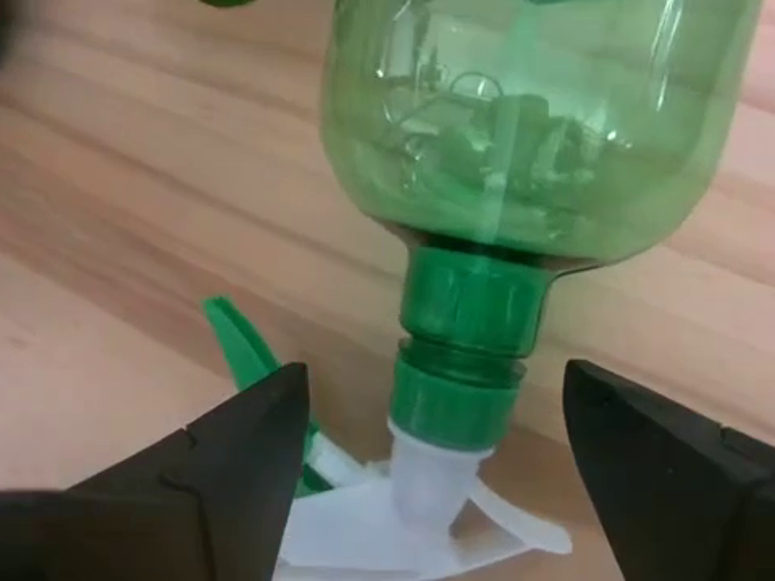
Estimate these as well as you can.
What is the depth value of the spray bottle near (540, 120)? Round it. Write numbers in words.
four inches
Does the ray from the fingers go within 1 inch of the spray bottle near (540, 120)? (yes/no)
no
